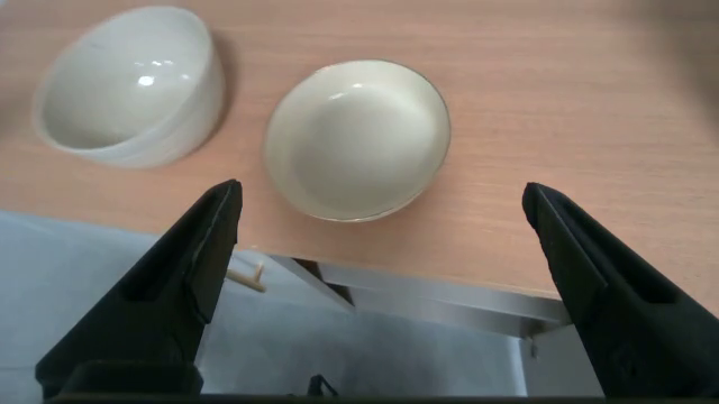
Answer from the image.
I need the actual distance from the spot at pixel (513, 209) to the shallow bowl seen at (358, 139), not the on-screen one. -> About 13.1 cm.
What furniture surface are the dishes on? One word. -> Countertop
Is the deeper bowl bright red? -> No, the deeper bowl is white.
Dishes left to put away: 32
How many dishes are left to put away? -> 32 dishes
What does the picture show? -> Two pale bowls, one deep and one shallow, sit on a light wood-look surface, with two black gripper fingers in front.
